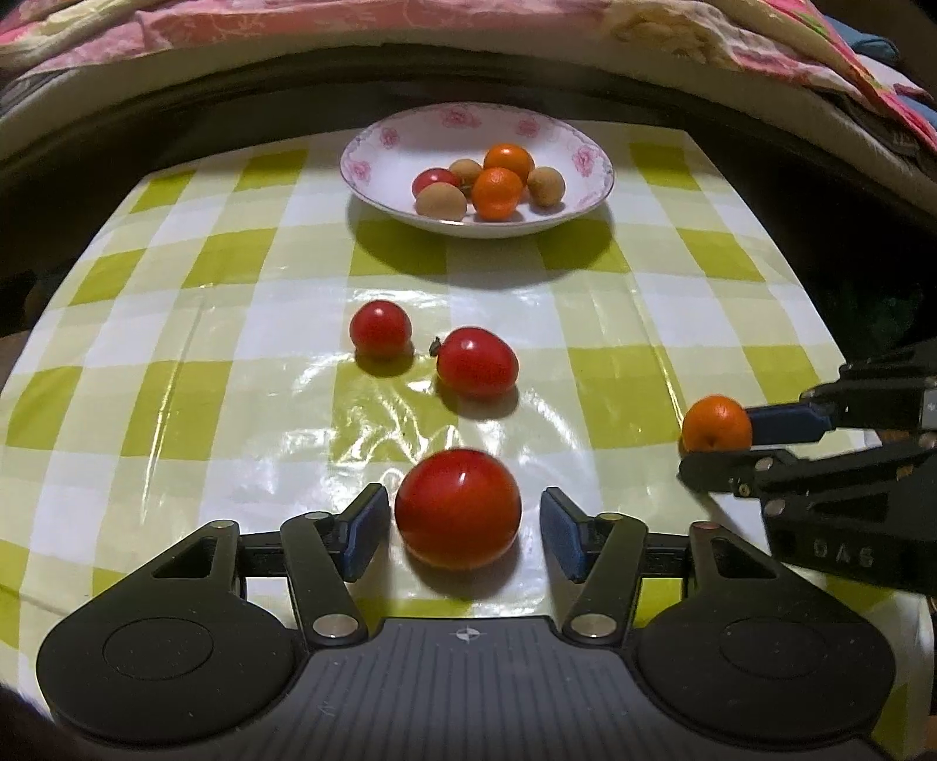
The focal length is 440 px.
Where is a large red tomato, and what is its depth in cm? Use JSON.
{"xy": [458, 516], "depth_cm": 12.4}
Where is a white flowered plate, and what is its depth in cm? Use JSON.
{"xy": [561, 135], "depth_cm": 29.2}
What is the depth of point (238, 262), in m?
0.24
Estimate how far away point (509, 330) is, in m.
0.22
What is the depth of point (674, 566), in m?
0.09
